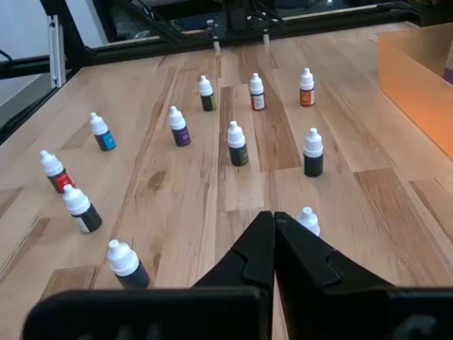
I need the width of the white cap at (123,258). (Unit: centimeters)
2.3 centimeters
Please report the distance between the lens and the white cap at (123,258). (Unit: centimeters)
20.2 centimeters
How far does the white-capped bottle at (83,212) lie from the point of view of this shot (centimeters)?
26.3 centimeters
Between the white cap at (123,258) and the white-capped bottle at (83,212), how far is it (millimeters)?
88 millimeters
